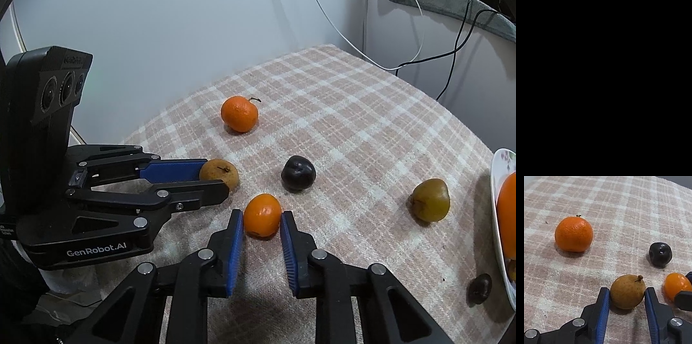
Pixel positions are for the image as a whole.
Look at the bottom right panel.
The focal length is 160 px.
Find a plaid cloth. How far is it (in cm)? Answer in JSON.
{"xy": [604, 195], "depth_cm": 23.1}
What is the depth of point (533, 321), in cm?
9.8
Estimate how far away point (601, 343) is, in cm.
7.3
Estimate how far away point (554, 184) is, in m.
0.23
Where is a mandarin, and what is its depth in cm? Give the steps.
Pixel: (573, 233)
Edges: (574, 216), (574, 252)
Apparent size = 252 - 216 = 36 px
True size ≈ 3.3 cm
Distance from the camera = focal length · true size / apparent size = 160 · 3.3 / 36 = 14.7 cm
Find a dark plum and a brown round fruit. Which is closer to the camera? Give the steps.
Dark plum: at (660, 253), depth ≈ 15.5 cm
Brown round fruit: at (627, 291), depth ≈ 11.1 cm
Comparison: 11.1 < 15.5
Answer: brown round fruit
